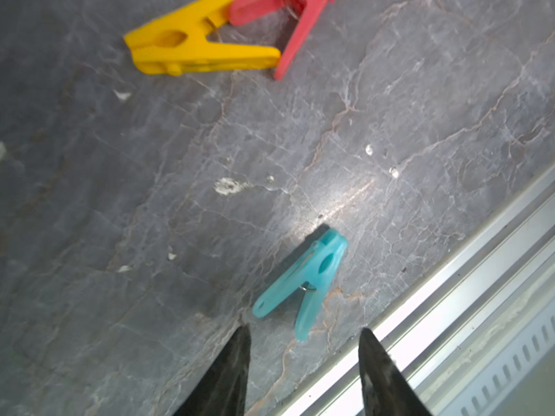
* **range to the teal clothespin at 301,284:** 11.3 cm
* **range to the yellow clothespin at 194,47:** 8.9 cm
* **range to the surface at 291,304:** 12.6 cm
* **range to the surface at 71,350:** 11.2 cm
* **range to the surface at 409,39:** 11.4 cm
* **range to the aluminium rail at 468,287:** 14.5 cm
